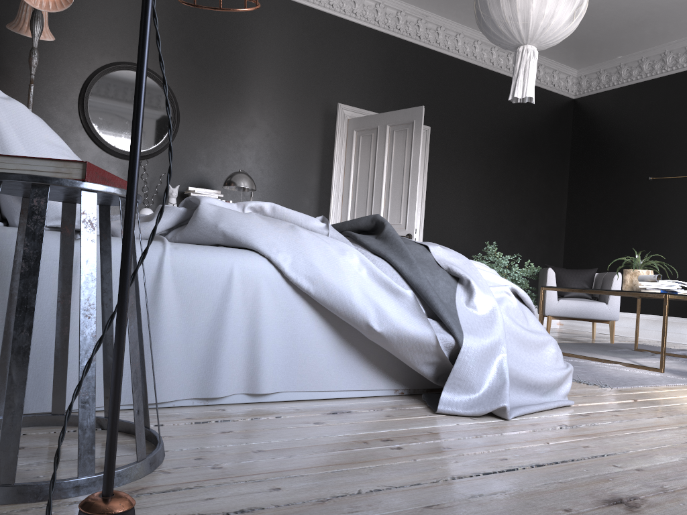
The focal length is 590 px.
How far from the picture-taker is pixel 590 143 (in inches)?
348

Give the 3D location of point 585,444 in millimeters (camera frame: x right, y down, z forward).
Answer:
(810, 588, 1993)

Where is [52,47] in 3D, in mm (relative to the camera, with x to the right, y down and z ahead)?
(-2596, -1984, 5309)

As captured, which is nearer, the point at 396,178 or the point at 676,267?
the point at 396,178

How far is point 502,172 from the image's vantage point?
836 cm

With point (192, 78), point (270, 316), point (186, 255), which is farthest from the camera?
point (192, 78)

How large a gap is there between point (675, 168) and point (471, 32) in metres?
3.20

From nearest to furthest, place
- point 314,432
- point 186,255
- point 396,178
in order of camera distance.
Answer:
1. point 314,432
2. point 186,255
3. point 396,178

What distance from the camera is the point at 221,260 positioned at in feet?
7.13

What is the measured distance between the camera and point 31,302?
126cm

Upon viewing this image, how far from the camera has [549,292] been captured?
6.68m

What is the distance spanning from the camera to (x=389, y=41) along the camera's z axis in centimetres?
727

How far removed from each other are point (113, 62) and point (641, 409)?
204 inches

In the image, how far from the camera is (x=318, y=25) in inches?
265

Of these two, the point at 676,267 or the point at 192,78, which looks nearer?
the point at 192,78

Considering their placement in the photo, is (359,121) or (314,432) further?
(359,121)

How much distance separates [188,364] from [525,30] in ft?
10.8

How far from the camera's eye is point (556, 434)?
2115mm

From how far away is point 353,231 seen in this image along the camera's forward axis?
2937 mm

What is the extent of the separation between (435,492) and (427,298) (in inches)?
42.5

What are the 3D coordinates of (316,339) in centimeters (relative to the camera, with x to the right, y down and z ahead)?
(-11, 28, 238)

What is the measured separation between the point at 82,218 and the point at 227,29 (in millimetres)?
5428

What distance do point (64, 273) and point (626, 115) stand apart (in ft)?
27.9
